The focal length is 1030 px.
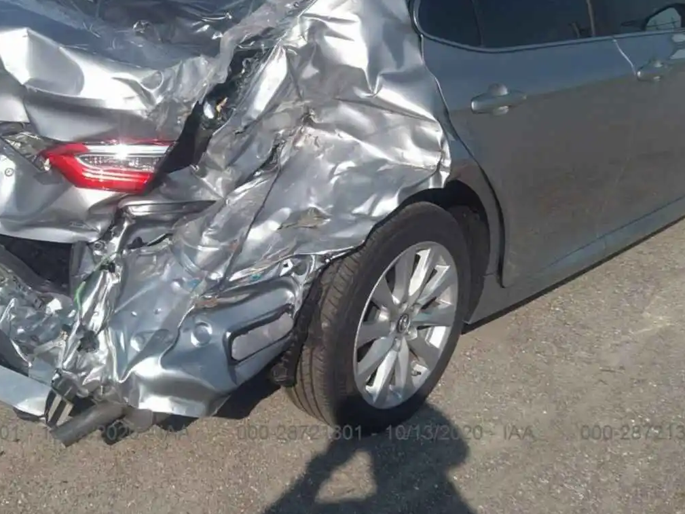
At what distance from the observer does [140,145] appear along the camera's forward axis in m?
2.66

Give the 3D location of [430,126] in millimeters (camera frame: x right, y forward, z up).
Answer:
(265, 3135, 395)

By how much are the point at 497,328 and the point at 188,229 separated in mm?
1959

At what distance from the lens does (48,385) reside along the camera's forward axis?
2.68m

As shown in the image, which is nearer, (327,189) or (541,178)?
(327,189)

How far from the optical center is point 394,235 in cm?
315

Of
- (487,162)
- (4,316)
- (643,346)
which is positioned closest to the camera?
(4,316)

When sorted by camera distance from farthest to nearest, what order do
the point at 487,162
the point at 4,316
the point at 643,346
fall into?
the point at 643,346 → the point at 487,162 → the point at 4,316

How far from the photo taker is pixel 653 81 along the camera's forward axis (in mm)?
4226

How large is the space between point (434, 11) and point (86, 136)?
4.24 ft

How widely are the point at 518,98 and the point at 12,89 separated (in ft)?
5.54

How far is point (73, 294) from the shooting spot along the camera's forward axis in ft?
9.01

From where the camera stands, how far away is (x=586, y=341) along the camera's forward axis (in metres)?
4.32

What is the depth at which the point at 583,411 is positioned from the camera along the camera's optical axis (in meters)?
3.84

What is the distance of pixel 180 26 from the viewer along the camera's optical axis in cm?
298

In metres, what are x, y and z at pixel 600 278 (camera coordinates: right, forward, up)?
(1.17, 4.91, -0.09)

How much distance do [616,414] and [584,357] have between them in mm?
397

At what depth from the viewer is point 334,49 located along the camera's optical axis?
300 cm

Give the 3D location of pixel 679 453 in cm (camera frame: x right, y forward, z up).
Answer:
(112, 365, -65)

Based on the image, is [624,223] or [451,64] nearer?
[451,64]

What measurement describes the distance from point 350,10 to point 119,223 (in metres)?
0.97

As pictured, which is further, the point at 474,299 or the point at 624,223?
the point at 624,223

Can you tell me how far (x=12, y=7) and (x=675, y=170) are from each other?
298cm
